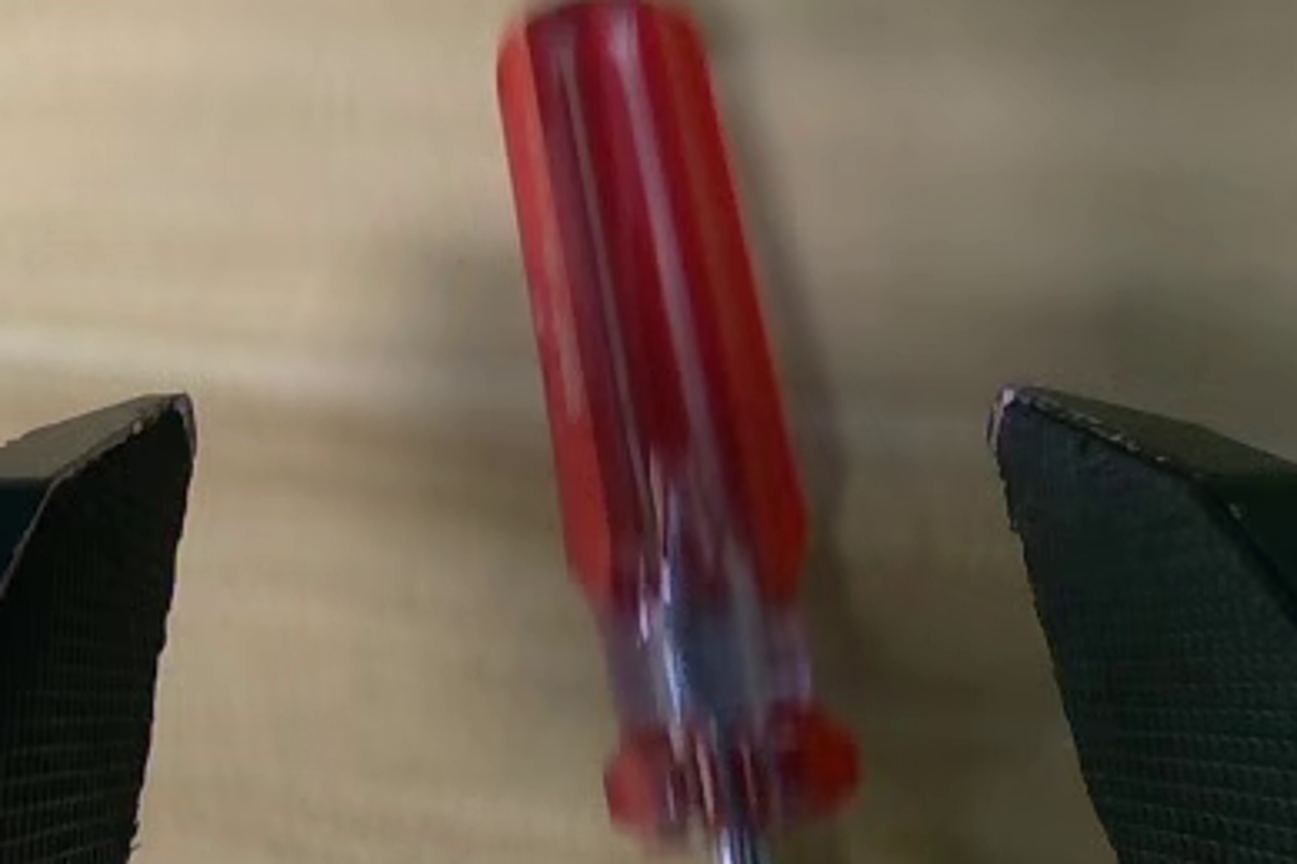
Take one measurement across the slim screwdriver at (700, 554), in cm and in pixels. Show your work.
Real size ≈ 2.2 cm
Opposite edges: (575, 576), (809, 536)
Apparent size = √((809 - 575)² + (576 - 536)²) = 237 px
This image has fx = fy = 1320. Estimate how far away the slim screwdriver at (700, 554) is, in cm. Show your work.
Distance from the camera = focal length × real size / apparent size = 1320 × 2.2 / 237 = 12.3 cm
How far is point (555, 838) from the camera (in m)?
0.13
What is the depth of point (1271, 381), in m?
0.13
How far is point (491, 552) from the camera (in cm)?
14.0
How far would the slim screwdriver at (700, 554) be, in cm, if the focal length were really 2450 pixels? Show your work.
Distance from the camera = focal length × real size / apparent size = 2450 × 2.2 / 237 = 22.7 cm
